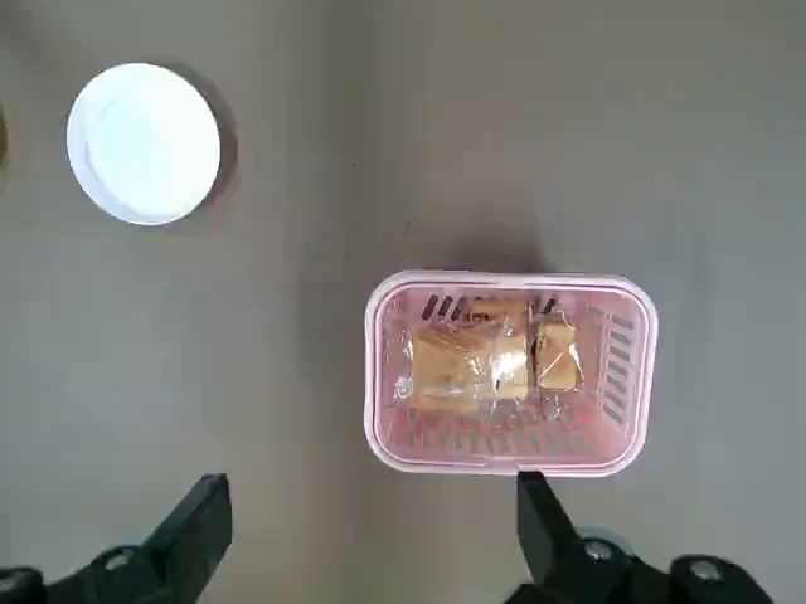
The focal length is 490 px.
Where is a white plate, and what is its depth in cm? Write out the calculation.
Location: (144, 145)
Edge pixels: (85, 86), (200, 201)
Apparent size = √((200 - 85)² + (201 - 86)²) = 163 px
Real size ≈ 18.6 cm
Distance from the camera = focal length × real size / apparent size = 490 × 18.6 / 163 = 55.9 cm
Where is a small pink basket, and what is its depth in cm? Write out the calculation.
Location: (600, 437)
Edge pixels: (365, 369), (651, 378)
Apparent size = √((651 - 365)² + (378 - 369)²) = 286 px
Real size ≈ 26.3 cm
Distance from the camera = focal length × real size / apparent size = 490 × 26.3 / 286 = 45.1 cm
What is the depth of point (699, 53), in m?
0.56
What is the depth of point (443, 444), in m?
0.51
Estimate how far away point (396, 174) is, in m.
0.59
